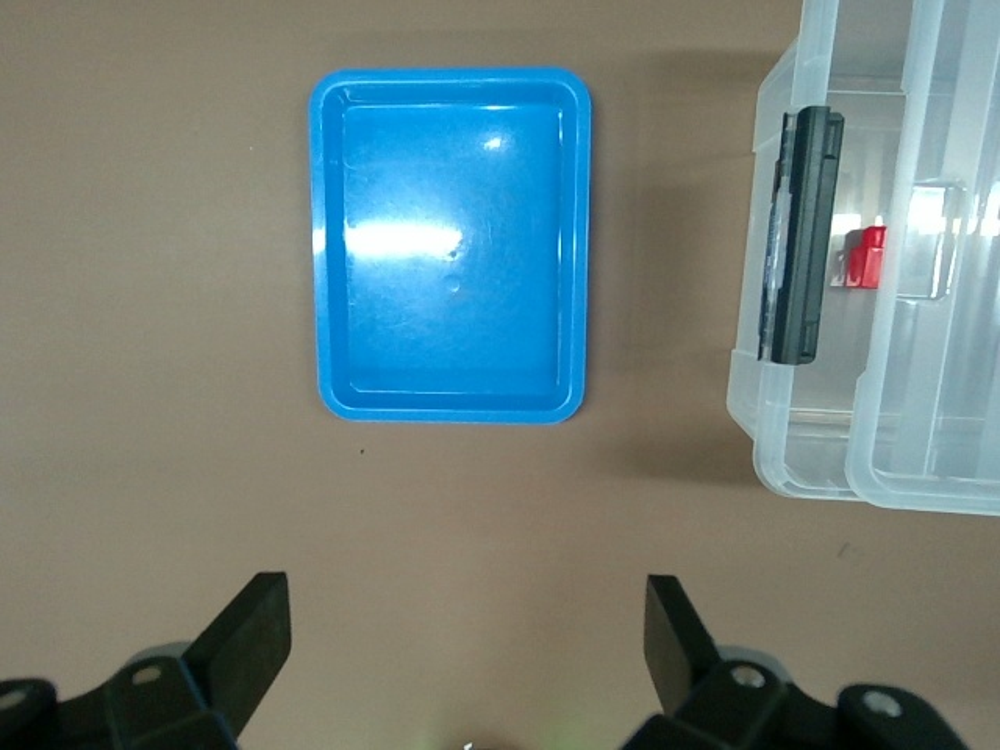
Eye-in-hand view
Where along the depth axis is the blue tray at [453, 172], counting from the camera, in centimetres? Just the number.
59.5
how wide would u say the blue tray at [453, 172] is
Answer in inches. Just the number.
10.4
